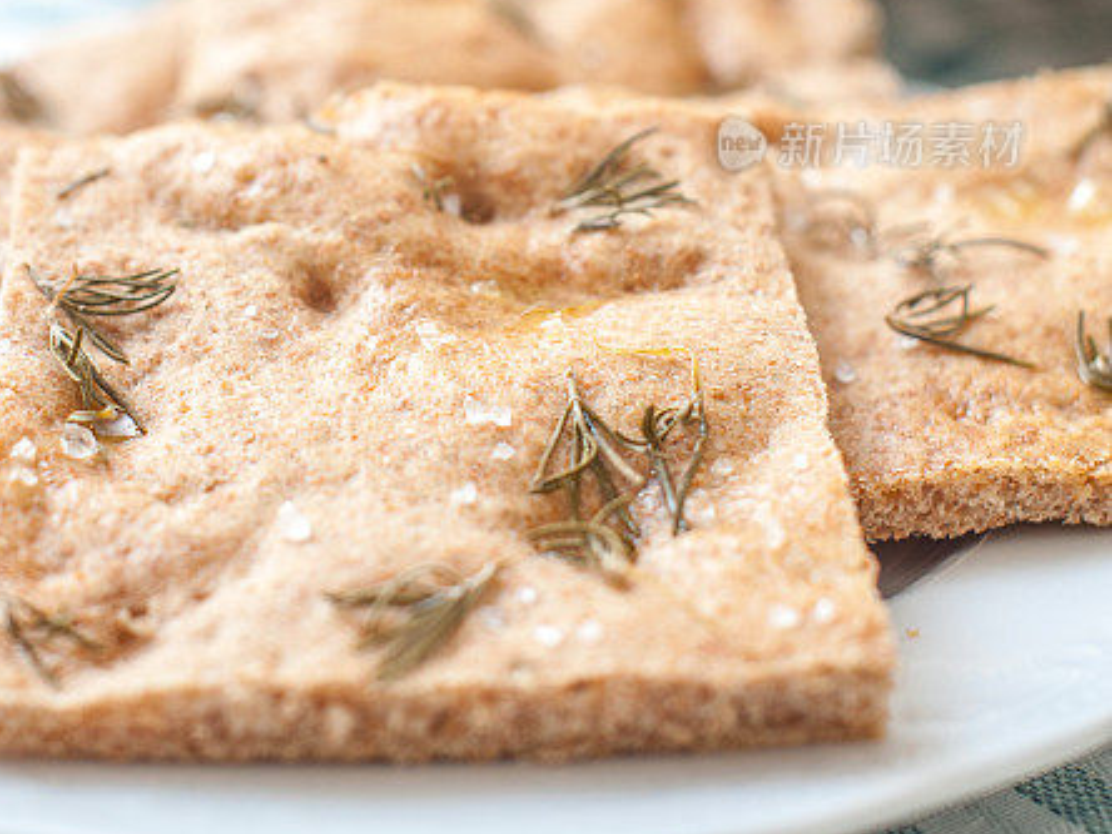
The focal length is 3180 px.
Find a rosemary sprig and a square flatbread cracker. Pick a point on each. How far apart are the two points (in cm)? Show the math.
Rosemary sprig: at (617, 479), depth ≈ 34.4 cm
Square flatbread cracker: at (409, 459), depth ≈ 34.3 cm
Gap in the image plane ≈ 2.3 cm
Depth gap = 34.4 - 34.3 = 0.1 cm
Total distance = √(gap in the image plane² + depth gap²) = √(2.3² + 0.1²) = 2.3 cm
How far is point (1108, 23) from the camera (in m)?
0.539
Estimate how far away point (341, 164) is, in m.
0.379
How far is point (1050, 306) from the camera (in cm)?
38.0
